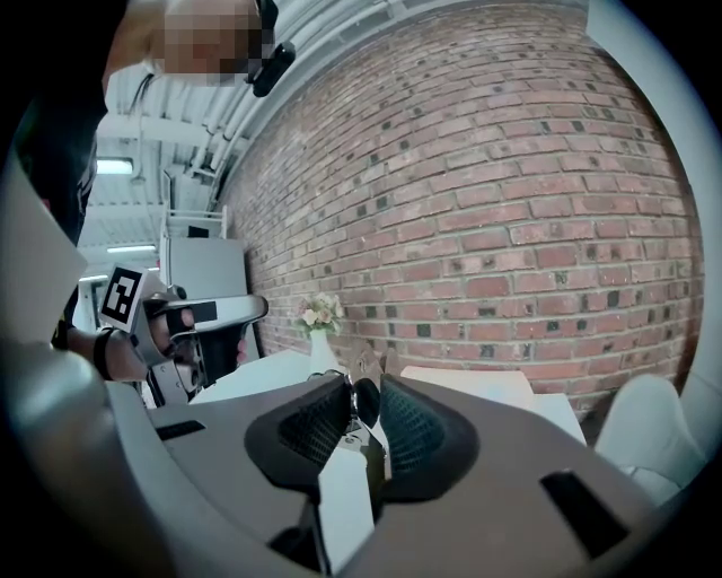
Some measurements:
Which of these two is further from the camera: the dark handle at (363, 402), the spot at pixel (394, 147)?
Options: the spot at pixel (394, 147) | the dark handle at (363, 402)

the spot at pixel (394, 147)

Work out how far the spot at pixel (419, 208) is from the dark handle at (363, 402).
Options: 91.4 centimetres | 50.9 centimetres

50.9 centimetres

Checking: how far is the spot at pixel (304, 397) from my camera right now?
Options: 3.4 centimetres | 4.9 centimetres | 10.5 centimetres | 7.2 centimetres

7.2 centimetres

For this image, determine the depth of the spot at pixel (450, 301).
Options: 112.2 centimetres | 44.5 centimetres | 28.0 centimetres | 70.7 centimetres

44.5 centimetres

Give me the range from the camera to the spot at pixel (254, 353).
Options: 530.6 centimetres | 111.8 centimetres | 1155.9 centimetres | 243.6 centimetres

111.8 centimetres

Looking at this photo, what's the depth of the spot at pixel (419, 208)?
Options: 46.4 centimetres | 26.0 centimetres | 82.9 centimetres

46.4 centimetres

